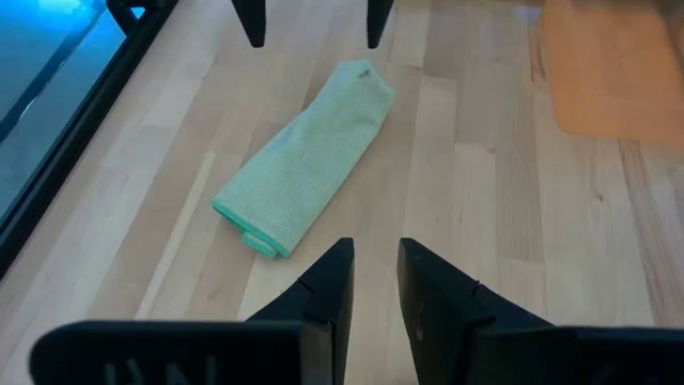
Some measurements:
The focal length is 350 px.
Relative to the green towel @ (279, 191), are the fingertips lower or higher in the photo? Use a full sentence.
In the photo, the fingertips appear lower than the green towel @ (279, 191).
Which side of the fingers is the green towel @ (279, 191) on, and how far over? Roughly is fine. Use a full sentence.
Lining my fingers up with the green towel takes a sideways move of 3 inches to the left.
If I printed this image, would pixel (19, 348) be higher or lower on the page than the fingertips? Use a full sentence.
In the image, pixel (19, 348) appears lower than the fingertips.
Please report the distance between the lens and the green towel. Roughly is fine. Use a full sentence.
Measured from the camera, the green towel is 14 inches away.
